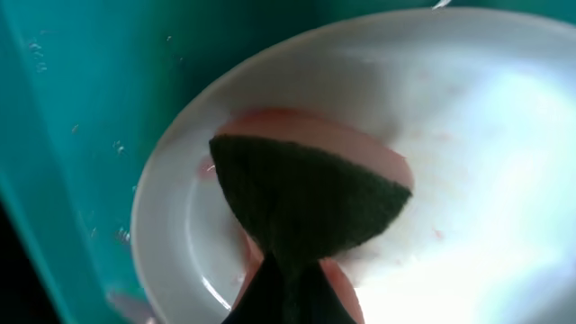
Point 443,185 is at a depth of 4.2 inches.
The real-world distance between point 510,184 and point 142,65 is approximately 5.3 inches.
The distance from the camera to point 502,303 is 5.3 inches.
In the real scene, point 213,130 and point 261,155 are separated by 1.1 inches, point to point.
